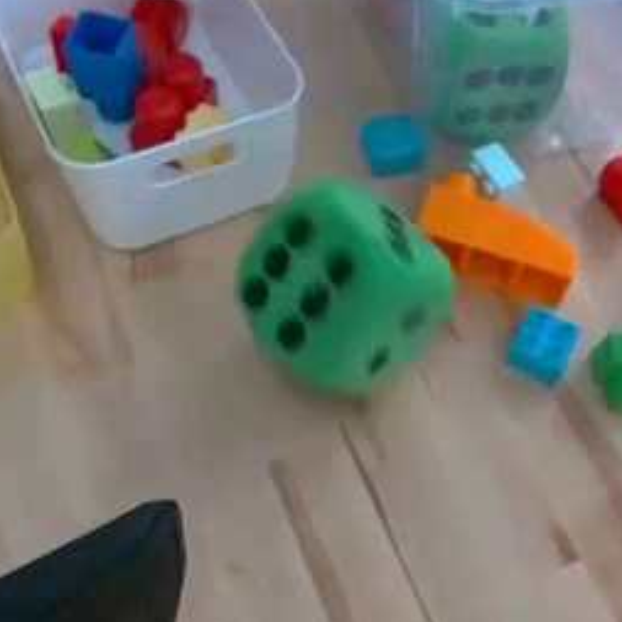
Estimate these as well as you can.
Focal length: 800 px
[request] Would you mind estimating how wide the die @ x=342, y=276 is in cm? Tell me briefly.
[reply] I'd say 9.9 centimeters.
[request] In three-dimensional space, how far apart are the die @ x=342, y=276 and the blue block @ x=102, y=40 in cm? Tell me briefly.
[reply] It comes to 24.7 centimeters.
[request] Which has the lower depth value, the die @ x=342, y=276 or the blue block @ x=102, y=40? Tell me briefly.
[reply] The die is closer.
